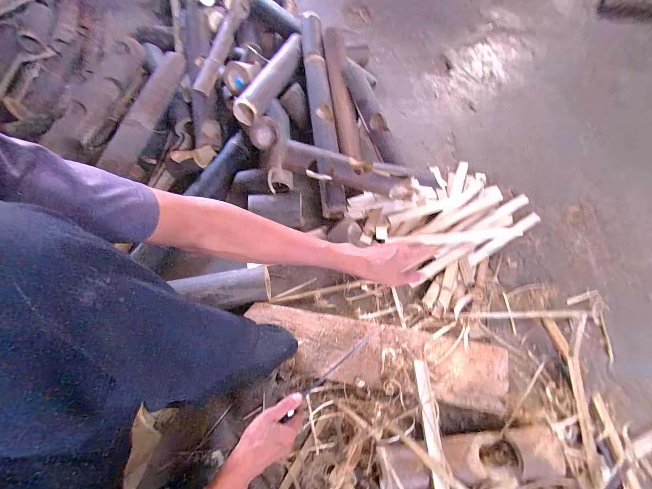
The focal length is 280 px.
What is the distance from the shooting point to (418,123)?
907mm

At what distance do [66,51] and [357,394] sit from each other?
1600 millimetres

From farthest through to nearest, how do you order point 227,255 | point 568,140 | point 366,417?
point 568,140, point 366,417, point 227,255

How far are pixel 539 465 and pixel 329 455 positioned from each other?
35.3 cm

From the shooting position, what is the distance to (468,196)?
0.727 meters

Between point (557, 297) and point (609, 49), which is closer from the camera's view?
point (557, 297)

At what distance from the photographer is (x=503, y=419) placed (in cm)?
51.4

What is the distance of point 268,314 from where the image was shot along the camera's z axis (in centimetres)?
57.5

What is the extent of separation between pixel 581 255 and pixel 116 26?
77.22 inches

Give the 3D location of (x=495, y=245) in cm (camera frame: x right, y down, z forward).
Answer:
(41.3, 0.2, 68.7)

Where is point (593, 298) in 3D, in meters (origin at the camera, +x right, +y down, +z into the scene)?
(0.593, 0.121, 0.626)

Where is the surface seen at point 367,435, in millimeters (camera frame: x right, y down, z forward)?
(74, 341, 503)

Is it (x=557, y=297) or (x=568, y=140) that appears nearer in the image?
(x=557, y=297)

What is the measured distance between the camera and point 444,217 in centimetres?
69.7

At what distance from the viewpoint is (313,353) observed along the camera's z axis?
55.3 centimetres

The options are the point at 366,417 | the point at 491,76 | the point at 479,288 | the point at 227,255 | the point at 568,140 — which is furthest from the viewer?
the point at 491,76

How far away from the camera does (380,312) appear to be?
0.631 meters

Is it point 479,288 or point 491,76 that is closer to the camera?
point 479,288

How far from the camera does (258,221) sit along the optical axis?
386mm

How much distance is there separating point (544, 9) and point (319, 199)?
3.515 feet

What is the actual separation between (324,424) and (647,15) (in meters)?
1.649

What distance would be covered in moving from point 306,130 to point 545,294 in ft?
2.602

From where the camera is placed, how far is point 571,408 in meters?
0.522
